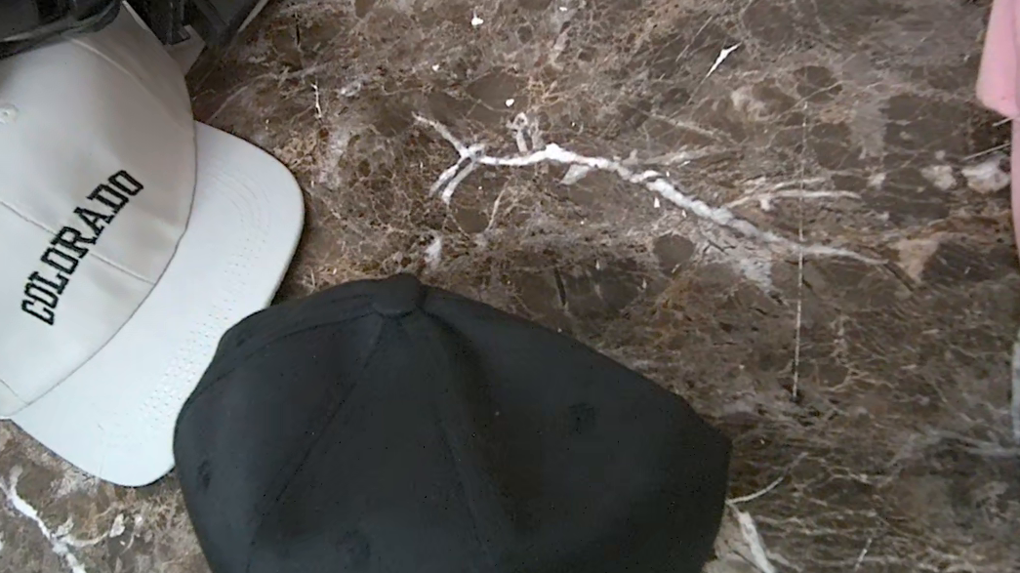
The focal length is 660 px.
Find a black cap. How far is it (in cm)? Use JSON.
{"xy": [452, 493], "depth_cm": 17.1}
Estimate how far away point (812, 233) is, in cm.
24.2
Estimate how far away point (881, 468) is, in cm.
20.9
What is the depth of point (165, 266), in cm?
34.6
